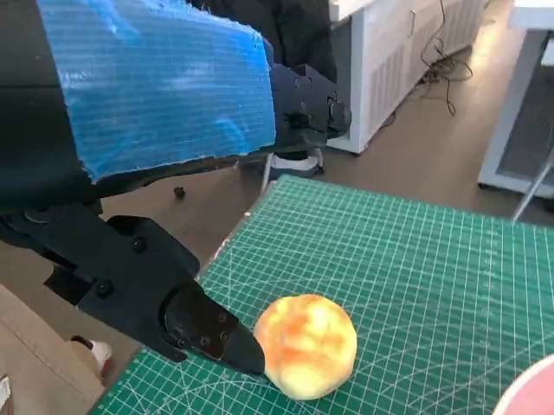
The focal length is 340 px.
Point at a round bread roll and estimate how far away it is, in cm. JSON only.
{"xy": [305, 344], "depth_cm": 23.8}
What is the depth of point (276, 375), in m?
0.240
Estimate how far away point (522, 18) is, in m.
0.993
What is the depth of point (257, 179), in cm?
169.2
